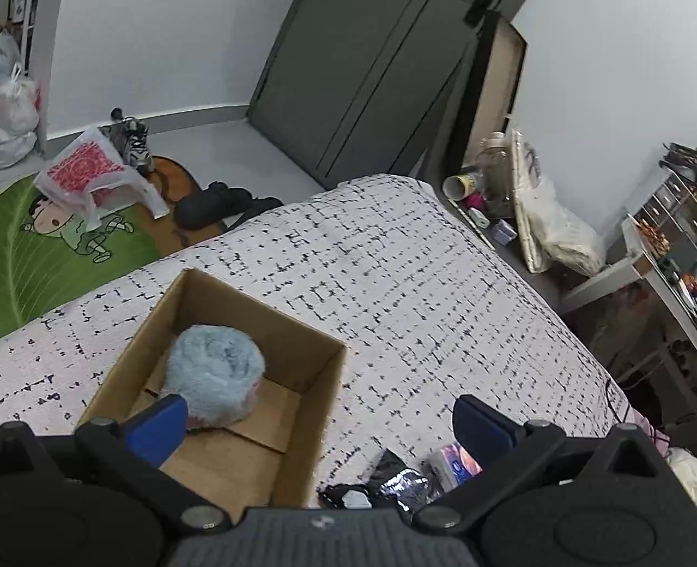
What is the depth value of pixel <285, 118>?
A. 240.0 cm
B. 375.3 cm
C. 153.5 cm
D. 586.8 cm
C.
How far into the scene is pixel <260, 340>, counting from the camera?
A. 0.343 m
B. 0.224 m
A.
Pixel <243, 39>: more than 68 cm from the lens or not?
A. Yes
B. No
A.
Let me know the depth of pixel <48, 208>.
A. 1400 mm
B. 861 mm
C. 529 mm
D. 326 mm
B.
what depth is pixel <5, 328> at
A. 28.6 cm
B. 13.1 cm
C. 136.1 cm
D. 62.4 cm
D.
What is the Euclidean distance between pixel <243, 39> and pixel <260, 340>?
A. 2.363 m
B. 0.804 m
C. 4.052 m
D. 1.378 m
D.
